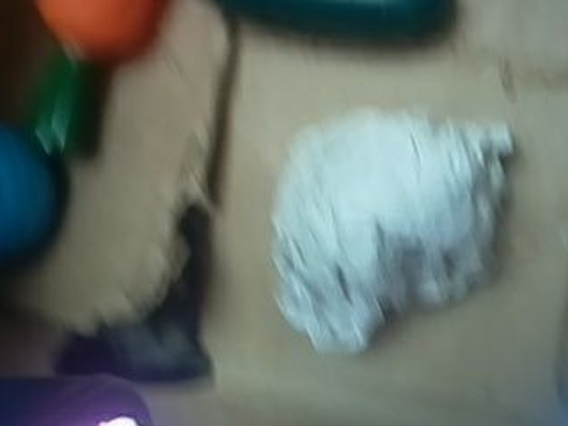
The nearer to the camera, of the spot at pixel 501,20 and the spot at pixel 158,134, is the spot at pixel 501,20.
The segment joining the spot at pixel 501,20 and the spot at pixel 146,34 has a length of 10.0 cm.
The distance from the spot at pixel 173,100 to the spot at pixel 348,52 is 5.3 cm.
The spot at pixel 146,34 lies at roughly 17.4 cm from the camera.
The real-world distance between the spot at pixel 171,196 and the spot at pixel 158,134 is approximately 2.5 cm.
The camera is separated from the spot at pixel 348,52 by 15.7 cm.
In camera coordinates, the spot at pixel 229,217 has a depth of 17.1 cm.
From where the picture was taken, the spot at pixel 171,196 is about 16.0 cm away.
